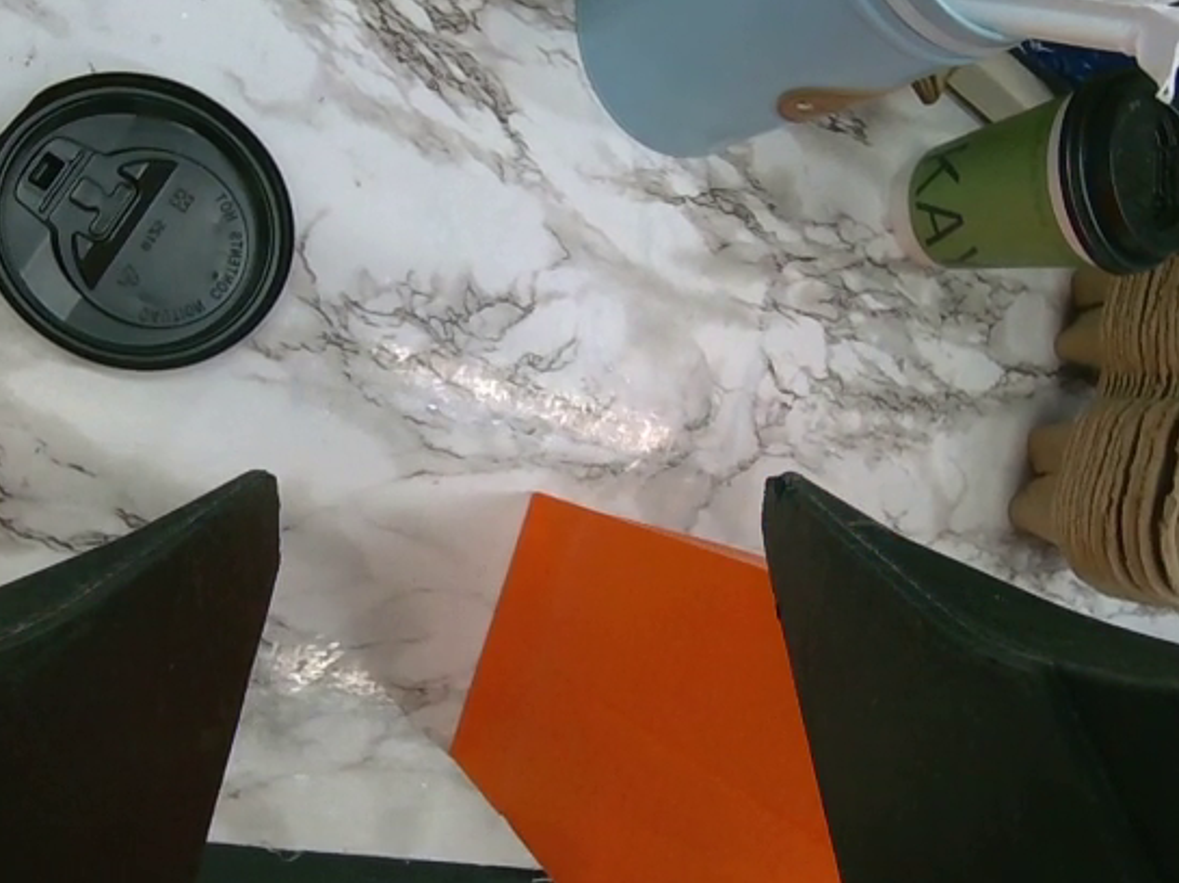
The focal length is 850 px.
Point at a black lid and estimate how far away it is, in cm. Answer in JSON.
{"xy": [135, 213], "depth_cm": 27.6}
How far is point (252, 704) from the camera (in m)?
0.302
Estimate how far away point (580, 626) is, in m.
0.291
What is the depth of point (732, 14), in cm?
29.0
